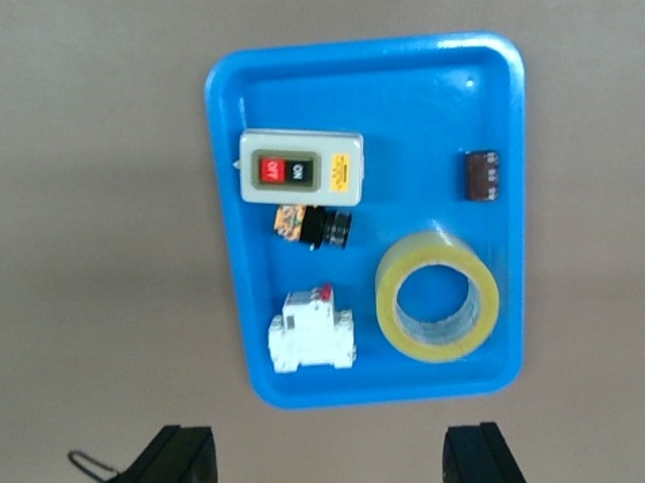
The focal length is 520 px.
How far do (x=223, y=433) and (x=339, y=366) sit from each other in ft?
0.546

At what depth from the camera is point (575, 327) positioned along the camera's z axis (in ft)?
1.661

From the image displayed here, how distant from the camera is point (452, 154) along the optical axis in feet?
1.534

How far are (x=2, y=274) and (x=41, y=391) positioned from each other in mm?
130

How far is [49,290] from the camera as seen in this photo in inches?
20.81

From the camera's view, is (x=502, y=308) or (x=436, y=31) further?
(x=502, y=308)

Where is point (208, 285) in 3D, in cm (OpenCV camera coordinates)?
(-11.0, 4.3, 51.8)

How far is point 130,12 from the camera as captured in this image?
0.455 m

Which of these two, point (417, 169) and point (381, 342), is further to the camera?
point (381, 342)

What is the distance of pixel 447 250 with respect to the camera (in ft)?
1.455

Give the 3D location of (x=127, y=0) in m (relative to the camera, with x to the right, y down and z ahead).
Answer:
(-0.162, -0.201, 0.453)

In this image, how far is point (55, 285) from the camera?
52.7 centimetres

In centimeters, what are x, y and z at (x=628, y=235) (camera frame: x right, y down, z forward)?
(29.3, -0.6, 47.8)

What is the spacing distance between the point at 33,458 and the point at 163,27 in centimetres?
47.1

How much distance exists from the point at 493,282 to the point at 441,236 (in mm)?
61

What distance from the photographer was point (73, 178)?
49.7 centimetres

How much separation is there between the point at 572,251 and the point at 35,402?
56.9cm

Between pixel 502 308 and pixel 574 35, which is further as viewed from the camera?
pixel 502 308

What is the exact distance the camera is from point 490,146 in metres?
0.461

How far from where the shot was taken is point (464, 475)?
0.137 m

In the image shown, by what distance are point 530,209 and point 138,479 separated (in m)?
0.425
